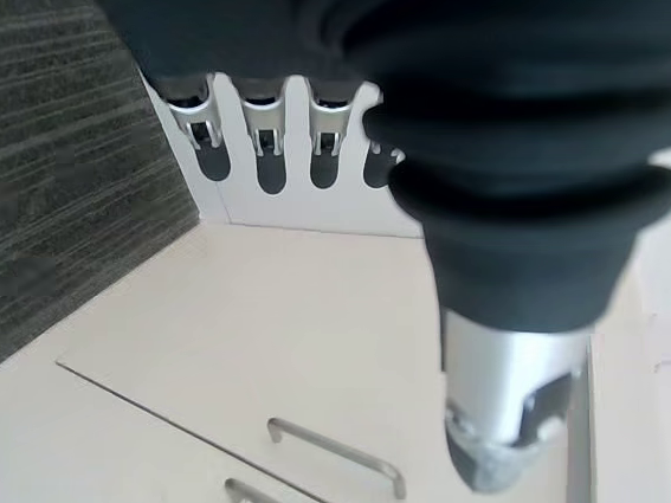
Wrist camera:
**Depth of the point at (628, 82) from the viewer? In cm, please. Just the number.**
4.4

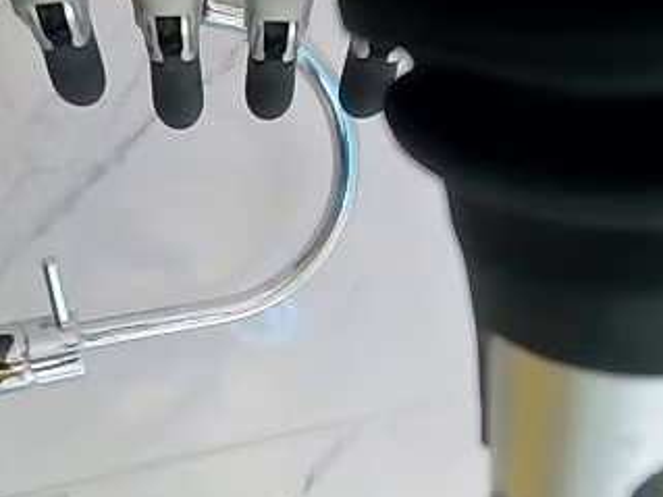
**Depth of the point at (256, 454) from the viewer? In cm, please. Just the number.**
55.5

